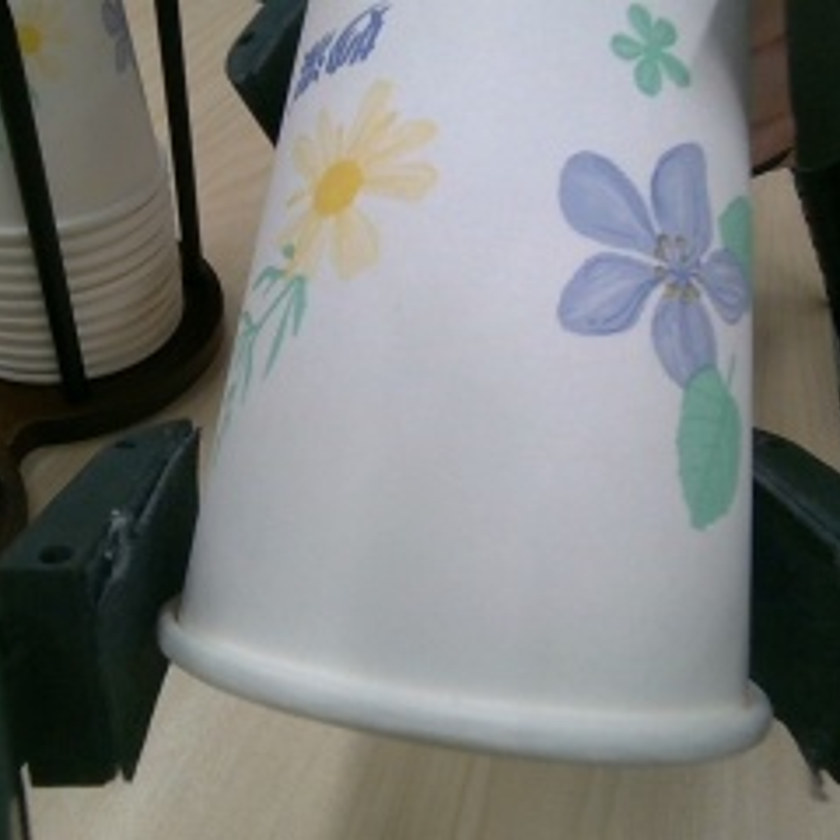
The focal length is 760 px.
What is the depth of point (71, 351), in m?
0.21
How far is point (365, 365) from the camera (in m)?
0.06
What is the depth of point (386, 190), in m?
0.06
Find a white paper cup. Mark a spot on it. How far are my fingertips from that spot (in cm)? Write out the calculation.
Where the fingertips would meet: pixel (429, 470), depth ≈ 11.4 cm
White paper cup: pixel (470, 568), depth ≈ 5.3 cm
Ahead = object depth - fingertip depth = 5.3 - 11.4 = -6.1 cm
Right of the fingertips ≈ -0.2 cm
Down from the fingertips ≈ 0.3 cm
Total distance = √(ahead² + right² + down²) = √((-6.1)² + (-0.2)² + 0.3²) = 6.1 cm
